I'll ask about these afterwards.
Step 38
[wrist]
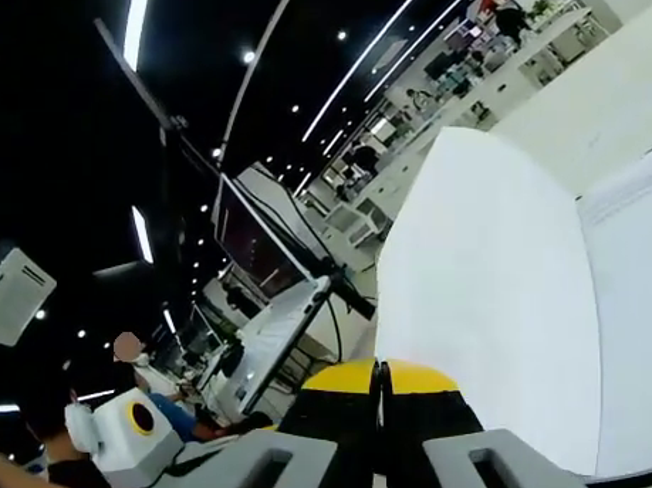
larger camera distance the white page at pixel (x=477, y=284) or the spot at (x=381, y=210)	the spot at (x=381, y=210)
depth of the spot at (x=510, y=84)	64.2 in
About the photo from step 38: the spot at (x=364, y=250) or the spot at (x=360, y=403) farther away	the spot at (x=364, y=250)
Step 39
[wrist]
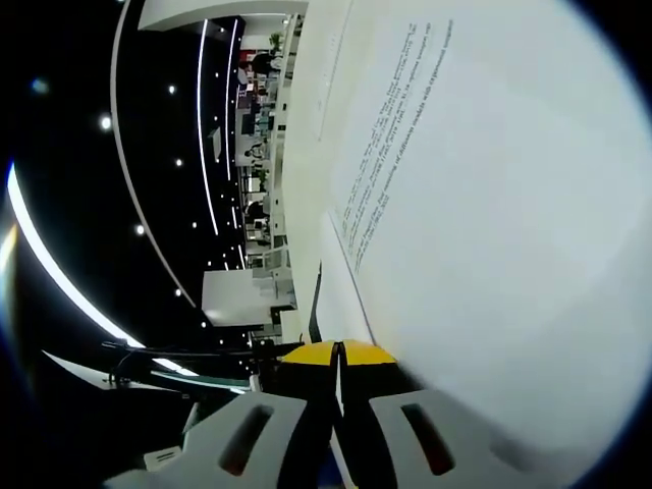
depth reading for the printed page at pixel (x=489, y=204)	2.0 in
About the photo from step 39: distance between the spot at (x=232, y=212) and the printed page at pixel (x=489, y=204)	242.2 in
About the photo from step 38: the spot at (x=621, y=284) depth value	5.5 in
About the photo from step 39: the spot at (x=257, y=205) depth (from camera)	172.4 in
